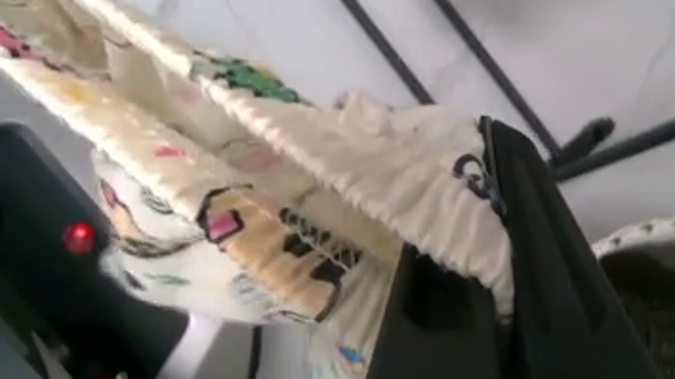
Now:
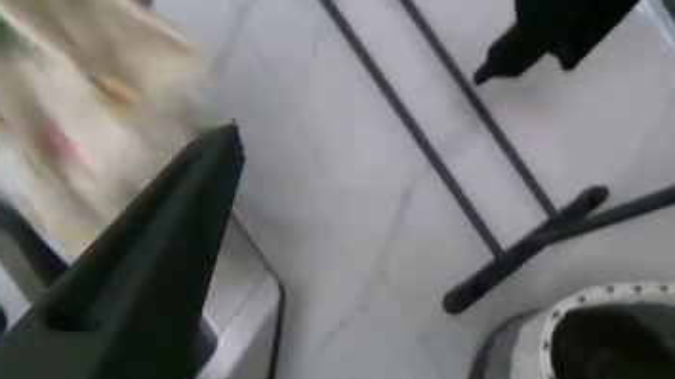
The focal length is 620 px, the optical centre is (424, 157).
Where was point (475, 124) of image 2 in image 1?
[465, 57]
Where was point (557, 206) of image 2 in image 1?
[560, 143]
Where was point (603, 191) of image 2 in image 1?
[608, 124]
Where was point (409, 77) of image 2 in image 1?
[388, 7]
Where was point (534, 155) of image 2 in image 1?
[532, 88]
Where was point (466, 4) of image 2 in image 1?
out of view
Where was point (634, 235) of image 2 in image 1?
[641, 170]
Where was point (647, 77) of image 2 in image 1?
out of view
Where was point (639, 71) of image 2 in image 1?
out of view
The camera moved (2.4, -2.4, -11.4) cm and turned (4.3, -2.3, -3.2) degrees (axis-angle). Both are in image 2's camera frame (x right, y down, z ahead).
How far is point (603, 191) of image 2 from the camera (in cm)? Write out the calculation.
Match in image 1: (608, 124)
Lens distortion: small
Corrected for the turn = (608, 124) rotated by (-4.3, 2.3, 3.2) degrees = (636, 182)
Disparity in x = 636 - 603 = 33 px
Pixels from centre = 636 - 424 = 212 px
Depth = (focal length * move right - pixels from centre * move ahead) / disparity = (620 * 2.4 - 212 * (-11.4)) / 33 = (1488 - (-2416.8)) / 33 = 3904.8 / 33 = 118.3 cm
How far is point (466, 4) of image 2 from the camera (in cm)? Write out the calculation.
Match in image 1: out of view, so can't triangulate
Depth ~ 124.5 cm
